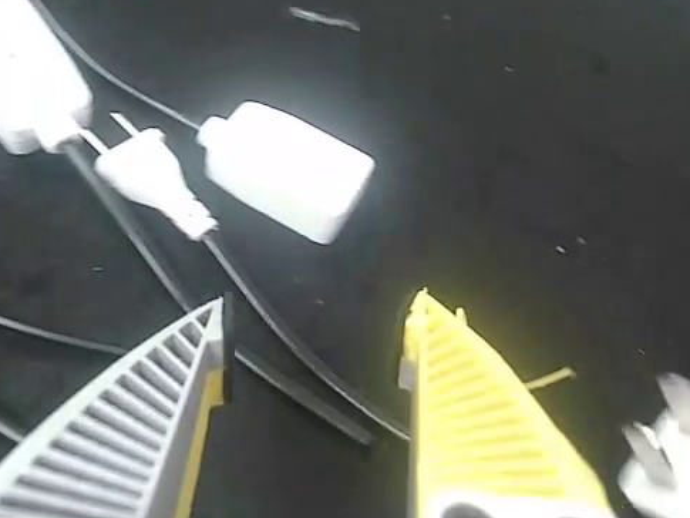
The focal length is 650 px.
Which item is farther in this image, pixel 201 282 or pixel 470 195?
pixel 470 195

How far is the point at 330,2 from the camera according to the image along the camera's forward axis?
27.6 cm

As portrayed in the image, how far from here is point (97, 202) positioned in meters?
0.20

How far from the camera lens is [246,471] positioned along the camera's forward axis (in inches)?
7.04

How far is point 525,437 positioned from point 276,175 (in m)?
0.13

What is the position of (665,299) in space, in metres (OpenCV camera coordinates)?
(0.116, 0.014, 0.248)

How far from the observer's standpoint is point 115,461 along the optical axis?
0.08 m

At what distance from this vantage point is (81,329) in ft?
0.60

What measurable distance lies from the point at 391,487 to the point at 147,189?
4.52 inches

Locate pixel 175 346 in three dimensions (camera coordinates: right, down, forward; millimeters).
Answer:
(-29, 15, 109)

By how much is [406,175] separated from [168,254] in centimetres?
9.3

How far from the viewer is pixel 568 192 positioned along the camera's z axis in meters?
0.26

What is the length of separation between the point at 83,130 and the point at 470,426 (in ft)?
0.53

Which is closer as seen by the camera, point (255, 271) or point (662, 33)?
point (255, 271)

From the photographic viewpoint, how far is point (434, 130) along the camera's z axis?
25.7 centimetres

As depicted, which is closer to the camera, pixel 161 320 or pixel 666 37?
pixel 161 320

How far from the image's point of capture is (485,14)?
0.986 ft
